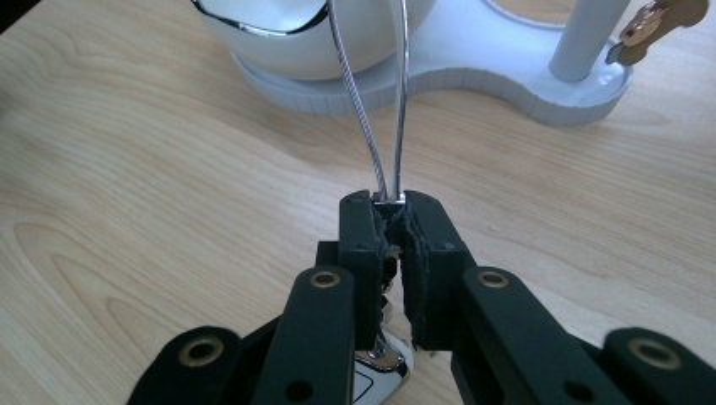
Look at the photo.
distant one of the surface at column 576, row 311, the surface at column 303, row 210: the surface at column 303, row 210
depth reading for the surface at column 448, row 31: 8.5 inches
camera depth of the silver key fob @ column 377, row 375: 5.5 inches
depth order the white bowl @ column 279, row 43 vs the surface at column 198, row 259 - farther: the surface at column 198, row 259
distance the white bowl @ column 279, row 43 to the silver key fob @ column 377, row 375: 5.6 inches
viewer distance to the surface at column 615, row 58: 6.9 inches
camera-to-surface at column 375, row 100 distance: 8.3 inches
